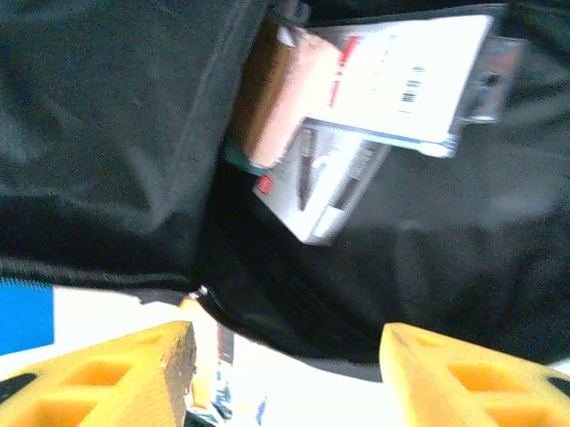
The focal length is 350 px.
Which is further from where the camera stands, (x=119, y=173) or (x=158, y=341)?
(x=119, y=173)

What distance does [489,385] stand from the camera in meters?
0.07

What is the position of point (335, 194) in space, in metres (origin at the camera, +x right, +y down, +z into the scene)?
(0.041, -0.015, 0.277)

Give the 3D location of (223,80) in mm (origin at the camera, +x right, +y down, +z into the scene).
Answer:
(-36, -80, 210)

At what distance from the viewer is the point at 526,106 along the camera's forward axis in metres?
0.23

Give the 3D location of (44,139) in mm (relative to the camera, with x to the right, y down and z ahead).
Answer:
(-122, -38, 176)

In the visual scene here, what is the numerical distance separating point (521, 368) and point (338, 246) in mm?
242

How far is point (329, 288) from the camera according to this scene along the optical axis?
0.31 metres

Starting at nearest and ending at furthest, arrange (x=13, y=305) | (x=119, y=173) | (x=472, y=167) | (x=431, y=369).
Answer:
(x=431, y=369)
(x=119, y=173)
(x=472, y=167)
(x=13, y=305)

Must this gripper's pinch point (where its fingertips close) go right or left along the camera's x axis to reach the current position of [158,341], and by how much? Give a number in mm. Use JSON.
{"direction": "left", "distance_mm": 29}

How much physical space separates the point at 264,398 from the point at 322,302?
0.554ft

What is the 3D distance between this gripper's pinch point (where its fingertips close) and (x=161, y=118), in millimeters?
157

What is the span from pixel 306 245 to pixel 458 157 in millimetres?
147

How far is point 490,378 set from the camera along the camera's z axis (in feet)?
0.23

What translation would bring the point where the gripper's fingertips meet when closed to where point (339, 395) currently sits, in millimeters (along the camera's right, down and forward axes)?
(53, 141, 241)

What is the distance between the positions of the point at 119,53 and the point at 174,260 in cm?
13.5

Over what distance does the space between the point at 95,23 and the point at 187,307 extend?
0.43m

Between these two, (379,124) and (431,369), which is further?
(379,124)

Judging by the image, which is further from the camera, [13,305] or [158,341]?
[13,305]

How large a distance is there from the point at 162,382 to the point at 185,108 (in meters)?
0.17

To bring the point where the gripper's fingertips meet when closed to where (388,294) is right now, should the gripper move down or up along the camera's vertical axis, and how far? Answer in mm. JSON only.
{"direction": "down", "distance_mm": 32}

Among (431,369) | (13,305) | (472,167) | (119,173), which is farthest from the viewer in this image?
(13,305)

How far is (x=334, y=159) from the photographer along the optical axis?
0.888 ft

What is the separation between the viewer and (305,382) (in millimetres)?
365

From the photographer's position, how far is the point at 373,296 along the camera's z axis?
292 mm

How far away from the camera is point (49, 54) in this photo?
0.556 ft

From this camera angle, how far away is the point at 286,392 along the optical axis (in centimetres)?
38.4
